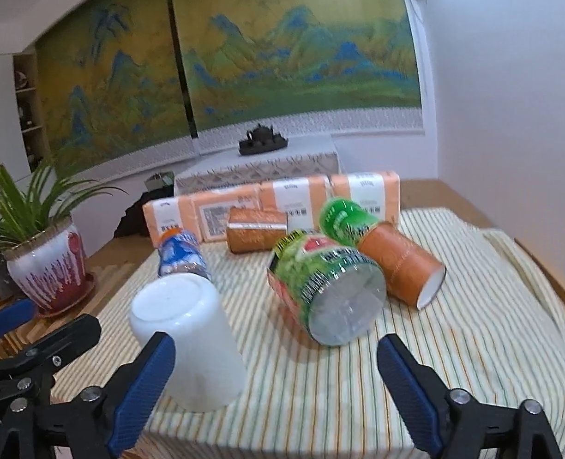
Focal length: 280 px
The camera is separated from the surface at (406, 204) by 4.5 feet.
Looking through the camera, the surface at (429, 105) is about 5.0 feet away.
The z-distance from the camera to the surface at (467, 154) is 4.1 feet.
